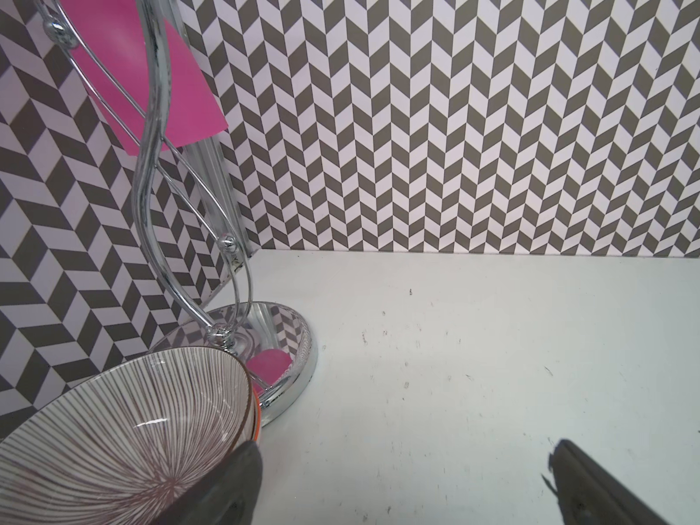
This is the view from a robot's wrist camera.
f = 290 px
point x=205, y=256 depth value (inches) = 19.9
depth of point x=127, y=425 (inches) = 8.8
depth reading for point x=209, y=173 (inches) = 19.3
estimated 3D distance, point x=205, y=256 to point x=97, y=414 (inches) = 12.2
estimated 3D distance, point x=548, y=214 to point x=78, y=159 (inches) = 23.1
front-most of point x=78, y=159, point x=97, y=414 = point x=97, y=414
